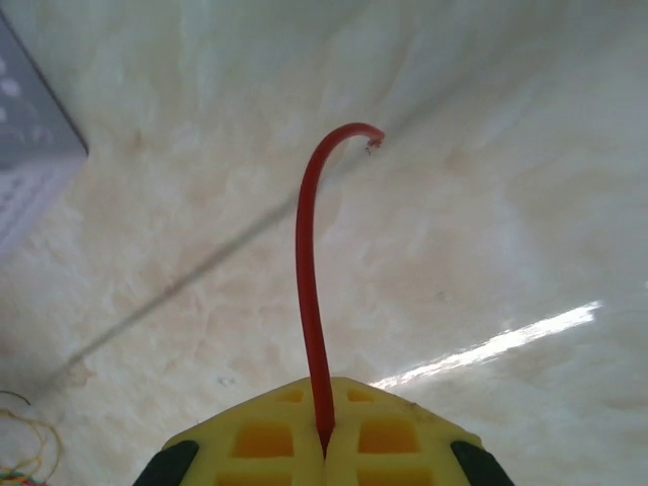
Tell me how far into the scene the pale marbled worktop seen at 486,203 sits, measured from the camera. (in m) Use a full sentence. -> The camera depth at the pale marbled worktop seen at 486,203 is 0.153 metres.
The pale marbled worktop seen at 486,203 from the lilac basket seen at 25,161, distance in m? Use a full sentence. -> The actual distance between the pale marbled worktop seen at 486,203 and the lilac basket seen at 25,161 is close to 0.221 metres.
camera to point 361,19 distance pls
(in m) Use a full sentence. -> The range from the camera to point 361,19 is 0.150 metres.
